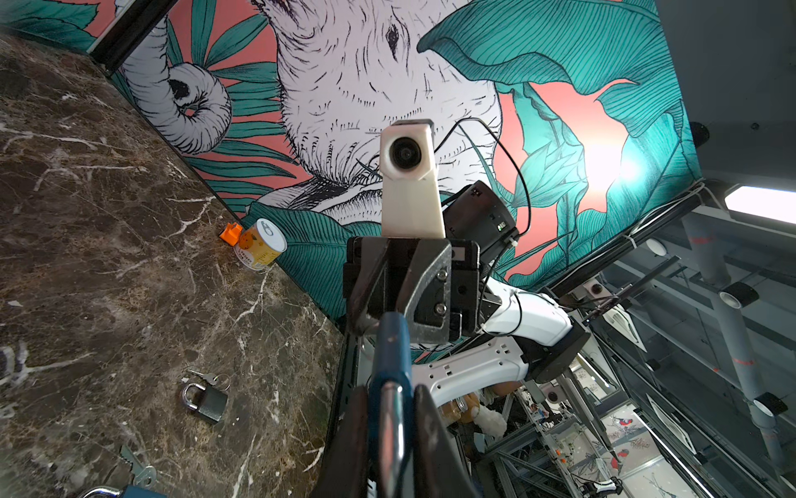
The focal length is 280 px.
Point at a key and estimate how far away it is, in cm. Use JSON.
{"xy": [145, 474], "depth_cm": 25.2}
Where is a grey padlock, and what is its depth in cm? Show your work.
Position in the image: (211, 405)
Opposite edges: (183, 388), (223, 411)
Apparent size = √((223 − 183)² + (411 − 388)²) = 46 px
Physical size ≈ 5.1 cm
Depth = focal length × physical size / apparent size = 280 × 5.1 / 46 = 31.0 cm
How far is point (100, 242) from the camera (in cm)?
33.5
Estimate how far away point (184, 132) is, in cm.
61.7
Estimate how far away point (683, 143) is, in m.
0.673
